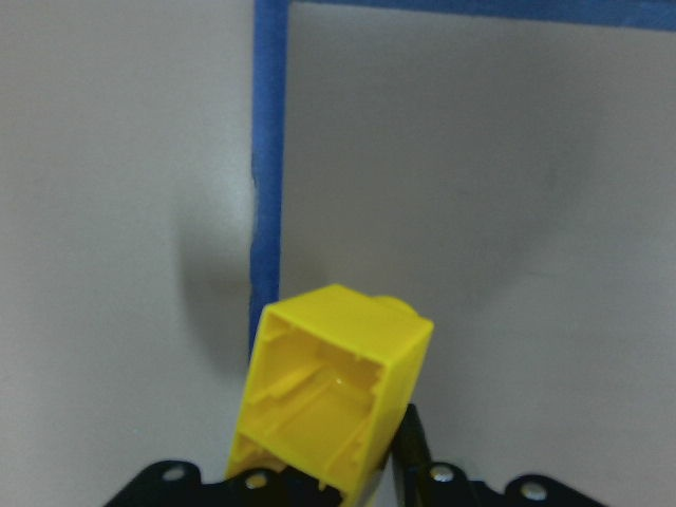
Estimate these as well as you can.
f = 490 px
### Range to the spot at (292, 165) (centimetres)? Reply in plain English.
The camera sees the spot at (292, 165) at a depth of 16.2 cm.

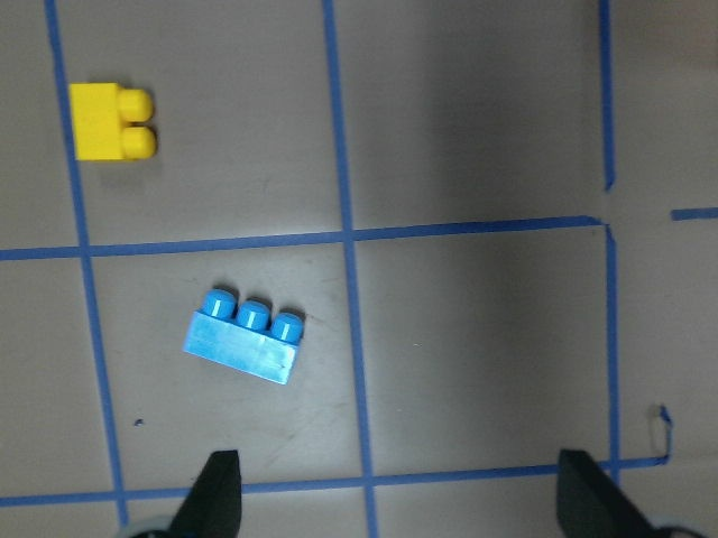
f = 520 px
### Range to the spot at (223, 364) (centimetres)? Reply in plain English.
The camera sees the spot at (223, 364) at a depth of 49.0 cm.

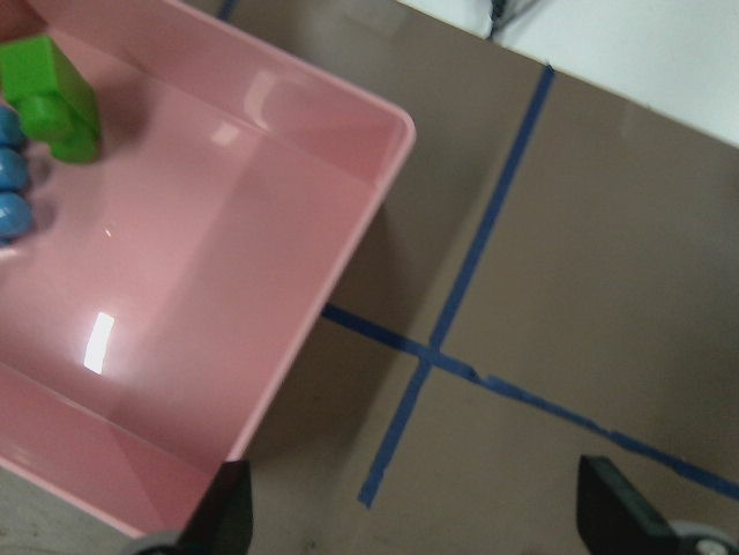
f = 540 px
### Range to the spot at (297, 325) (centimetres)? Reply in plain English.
The camera sees the spot at (297, 325) at a depth of 35.9 cm.

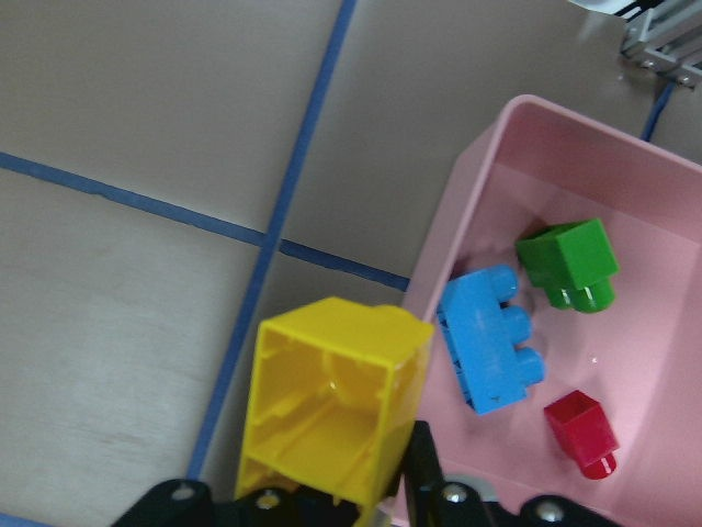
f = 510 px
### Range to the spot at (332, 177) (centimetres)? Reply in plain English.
The camera sees the spot at (332, 177) at a depth of 37.0 cm.

